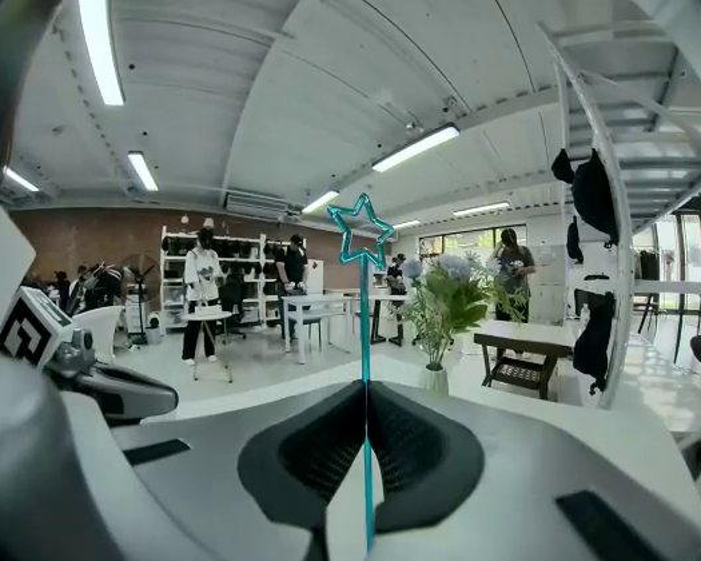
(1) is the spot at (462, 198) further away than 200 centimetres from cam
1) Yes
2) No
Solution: 1)
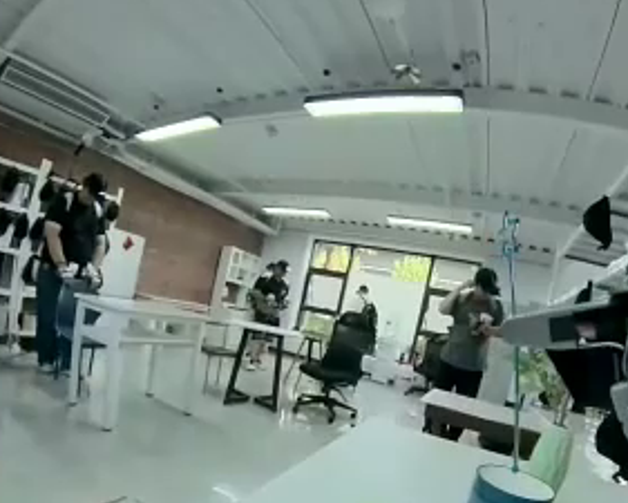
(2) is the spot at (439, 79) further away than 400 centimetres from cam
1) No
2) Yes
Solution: 1)
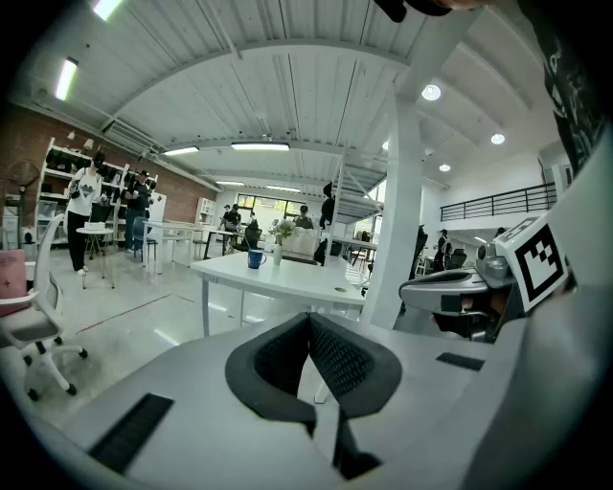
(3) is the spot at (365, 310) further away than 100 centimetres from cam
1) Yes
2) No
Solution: 1)
